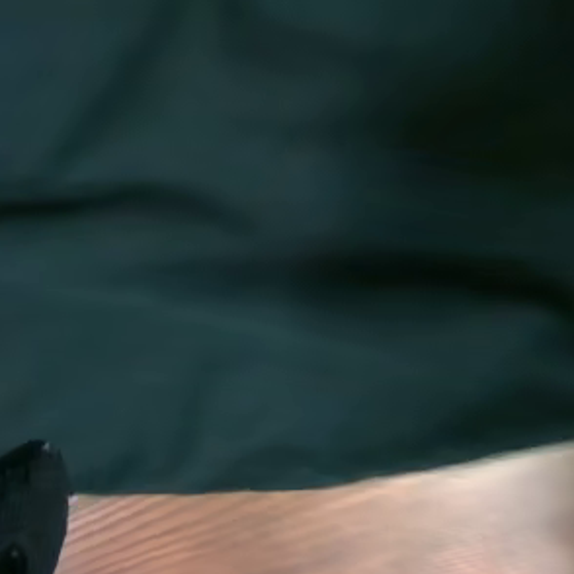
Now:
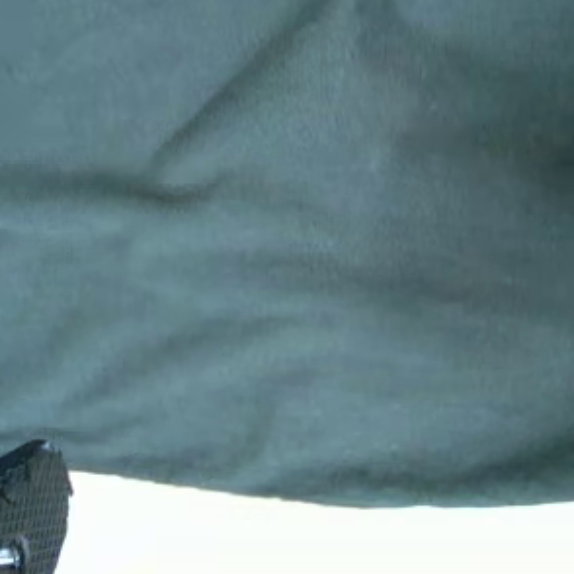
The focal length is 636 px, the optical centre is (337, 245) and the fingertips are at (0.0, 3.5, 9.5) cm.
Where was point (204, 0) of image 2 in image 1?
[59, 8]
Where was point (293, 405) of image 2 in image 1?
[227, 398]
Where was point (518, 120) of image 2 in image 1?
[399, 100]
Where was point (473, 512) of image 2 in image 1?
[420, 478]
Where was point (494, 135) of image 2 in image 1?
[380, 117]
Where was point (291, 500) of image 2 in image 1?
[237, 492]
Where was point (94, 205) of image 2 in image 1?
out of view
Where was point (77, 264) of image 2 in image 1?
out of view
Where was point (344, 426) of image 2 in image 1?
[281, 411]
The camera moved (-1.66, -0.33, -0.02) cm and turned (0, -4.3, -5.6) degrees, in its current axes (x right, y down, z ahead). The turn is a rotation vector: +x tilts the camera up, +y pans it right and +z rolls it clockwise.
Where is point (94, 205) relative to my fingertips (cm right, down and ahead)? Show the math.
Same point in image 1: out of view, so can't triangulate
Depth ≈ 28.9 cm
Right of the camera = (x - centre x) · depth / focal length = (94 - 337) · 28.9 / 636 = -11.0 cm
Down from the camera = (y - centre y) · depth / focal length = (205 - 245) · 28.9 / 636 = -1.8 cm
From the fingertips = (right, down, depth) - fingertips = (-11.0, -1.8, 28.9) - (0.0, 3.5, 9.5) = (-11.0, -5.3, 19.4) cm
If I closed now, would that point be between the fingertips? no
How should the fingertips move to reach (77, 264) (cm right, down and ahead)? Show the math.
Same point in image 1: out of view, so can't triangulate
Depth ≈ 30.9 cm
Right of the camera = (x - centre x) · depth / focal length = (77 - 337) · 30.9 / 636 = -12.6 cm
Down from the camera = (y - centre y) · depth / focal length = (264 - 245) · 30.9 / 636 = 0.9 cm
From the fingertips = (right, down, depth) - fingertips = (-12.6, 0.9, 30.9) - (0.0, 3.5, 9.5) = (-12.6, -2.6, 21.4) cm
If I closed now, would that point be between the fingertips? no
